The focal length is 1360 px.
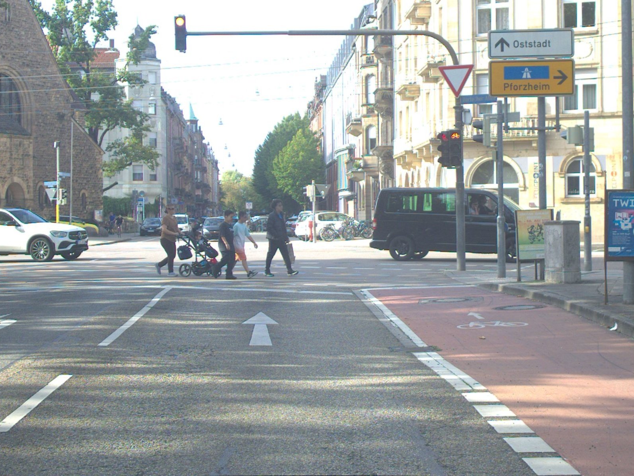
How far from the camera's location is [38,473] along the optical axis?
25.5 feet

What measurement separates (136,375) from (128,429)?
291cm

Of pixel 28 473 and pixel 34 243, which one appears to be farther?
pixel 34 243

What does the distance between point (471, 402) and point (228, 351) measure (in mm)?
4489

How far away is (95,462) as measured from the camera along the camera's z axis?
813 centimetres

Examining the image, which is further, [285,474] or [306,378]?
[306,378]

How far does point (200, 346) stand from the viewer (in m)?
14.8

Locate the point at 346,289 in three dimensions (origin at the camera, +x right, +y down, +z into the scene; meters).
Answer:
(0.53, 0.92, 24.39)

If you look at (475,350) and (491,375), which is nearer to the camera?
(491,375)

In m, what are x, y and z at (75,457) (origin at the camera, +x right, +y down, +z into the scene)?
(-1.46, 1.32, 8.22)

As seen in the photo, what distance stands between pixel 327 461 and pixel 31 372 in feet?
16.3

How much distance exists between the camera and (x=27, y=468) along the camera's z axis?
790 centimetres

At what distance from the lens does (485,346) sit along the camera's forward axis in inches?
586

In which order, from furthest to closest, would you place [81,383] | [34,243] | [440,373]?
[34,243] > [440,373] > [81,383]

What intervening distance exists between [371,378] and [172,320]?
20.9 feet

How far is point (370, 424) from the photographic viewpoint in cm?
945

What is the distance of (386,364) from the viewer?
1322 centimetres

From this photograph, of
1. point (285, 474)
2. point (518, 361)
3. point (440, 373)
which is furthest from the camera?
point (518, 361)

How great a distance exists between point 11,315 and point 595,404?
35.8 feet

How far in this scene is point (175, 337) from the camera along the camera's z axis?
15.8m

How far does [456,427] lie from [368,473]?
167cm

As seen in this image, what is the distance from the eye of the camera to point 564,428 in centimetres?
927

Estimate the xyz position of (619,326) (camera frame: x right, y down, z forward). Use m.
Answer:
(3.62, 1.05, 16.24)
